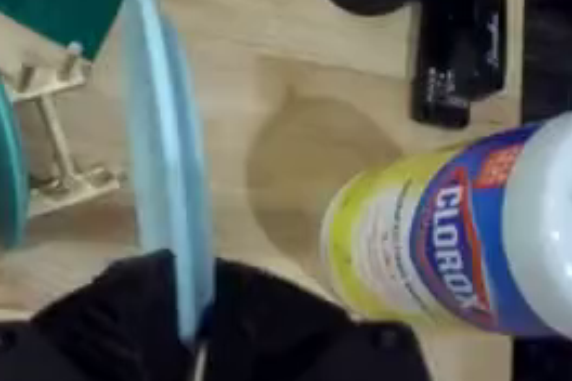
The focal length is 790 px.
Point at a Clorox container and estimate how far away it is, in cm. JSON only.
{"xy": [551, 230], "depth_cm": 33.7}
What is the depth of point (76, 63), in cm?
48.9
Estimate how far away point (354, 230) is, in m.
0.484
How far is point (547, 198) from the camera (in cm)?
33.8
